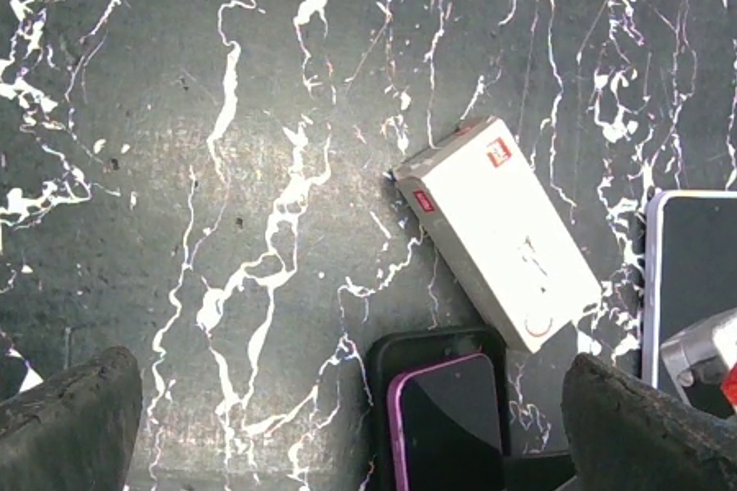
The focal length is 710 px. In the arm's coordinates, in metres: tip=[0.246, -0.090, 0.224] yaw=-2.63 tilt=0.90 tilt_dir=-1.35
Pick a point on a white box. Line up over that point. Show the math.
White box: pixel (467, 182)
Going straight down, the gripper lands at: (210, 306)
Gap right in the picture ≈ 0.119 m
Gap up in the picture ≈ 0.061 m
Picture right, in the arm's axes = (cos(yaw), sin(yaw)) = (cos(-2.63), sin(-2.63)) = (-0.872, -0.490)
Picture up, in the arm's axes = (-sin(yaw), cos(yaw)) = (0.490, -0.872)
Move = gap right * picture right + gap up * picture up = 0.119 * (-0.872, -0.490) + 0.061 * (0.490, -0.872) = (-0.074, -0.112) m
Target = tip + move = (0.246, -0.090) + (-0.074, -0.112) = (0.172, -0.202) m
Length of the move = sqrt((-0.074)^2 + (-0.112)^2) = 0.134 m
Lined up before moving (within 0.02 m)? 0.134 >= 0.02, so no
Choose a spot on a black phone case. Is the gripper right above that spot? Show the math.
Black phone case: pixel (410, 351)
Going straight down, the gripper lands at: (210, 306)
Gap right in the picture ≈ 0.102 m
Gap up in the picture ≈ -0.024 m
Picture right, in the arm's axes = (cos(yaw), sin(yaw)) = (cos(-2.63), sin(-2.63)) = (-0.872, -0.490)
Picture up, in the arm's axes = (-sin(yaw), cos(yaw)) = (0.490, -0.872)
Move = gap right * picture right + gap up * picture up = 0.102 * (-0.872, -0.490) + (-0.024) * (0.490, -0.872) = (-0.101, -0.029) m
Target = tip + move = (0.246, -0.090) + (-0.101, -0.029) = (0.145, -0.119) m
Length of the move = sqrt((-0.101)^2 + (-0.029)^2) = 0.105 m
Lined up (within 0.02 m)? 0.105 >= 0.02, so no
